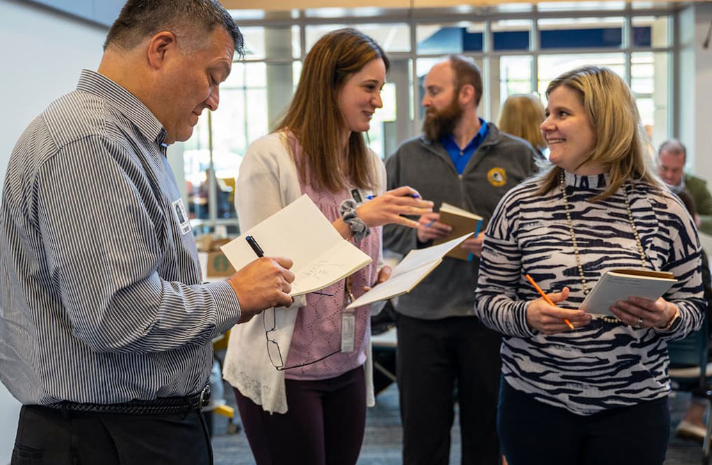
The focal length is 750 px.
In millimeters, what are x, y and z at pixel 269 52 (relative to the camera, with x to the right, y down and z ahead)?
(-1051, -2182, 9172)

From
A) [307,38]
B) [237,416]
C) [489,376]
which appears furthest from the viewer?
[307,38]

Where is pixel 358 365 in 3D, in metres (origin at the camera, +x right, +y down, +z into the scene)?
(0.01, 0.38, 2.14)

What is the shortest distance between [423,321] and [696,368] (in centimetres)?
170

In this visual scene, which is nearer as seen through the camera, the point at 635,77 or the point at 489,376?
the point at 489,376

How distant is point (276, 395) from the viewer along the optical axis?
1.93m

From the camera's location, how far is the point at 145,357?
128 cm

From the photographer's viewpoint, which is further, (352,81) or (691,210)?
(691,210)

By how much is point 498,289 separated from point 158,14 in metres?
1.19

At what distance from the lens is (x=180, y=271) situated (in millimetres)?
1352

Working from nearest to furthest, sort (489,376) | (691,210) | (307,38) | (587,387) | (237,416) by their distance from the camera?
(587,387) < (489,376) < (691,210) < (237,416) < (307,38)

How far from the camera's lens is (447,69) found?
3063mm

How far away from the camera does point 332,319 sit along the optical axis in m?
2.05

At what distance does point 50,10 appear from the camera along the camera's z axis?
4.67 m

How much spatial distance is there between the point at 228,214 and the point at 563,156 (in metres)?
7.72

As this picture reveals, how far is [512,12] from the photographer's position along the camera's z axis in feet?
29.1

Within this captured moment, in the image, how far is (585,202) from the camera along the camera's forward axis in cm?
197

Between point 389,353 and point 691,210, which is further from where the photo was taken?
point 389,353

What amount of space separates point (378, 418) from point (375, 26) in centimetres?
567

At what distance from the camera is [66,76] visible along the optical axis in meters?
4.94

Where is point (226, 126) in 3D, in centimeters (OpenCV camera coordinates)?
(-161, -131, 935)

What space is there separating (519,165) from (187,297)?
1.94 m

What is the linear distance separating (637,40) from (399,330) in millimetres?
7630
